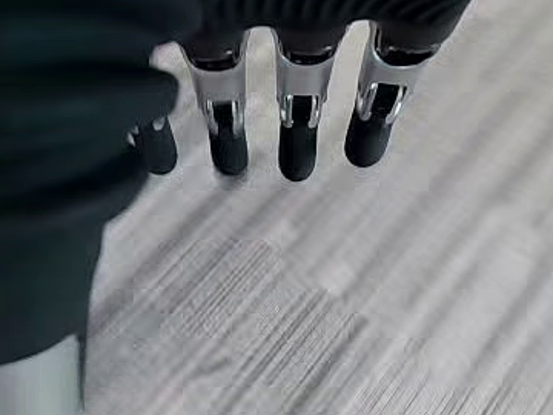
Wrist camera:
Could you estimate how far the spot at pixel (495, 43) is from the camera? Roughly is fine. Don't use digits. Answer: Eight hundred twenty-nine millimetres.
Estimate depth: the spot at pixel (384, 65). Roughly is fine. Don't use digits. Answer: One hundred thirty-three millimetres.
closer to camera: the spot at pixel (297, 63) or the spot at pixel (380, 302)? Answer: The spot at pixel (297, 63).
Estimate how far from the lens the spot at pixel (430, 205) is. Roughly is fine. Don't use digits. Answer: Seven hundred thirteen millimetres.
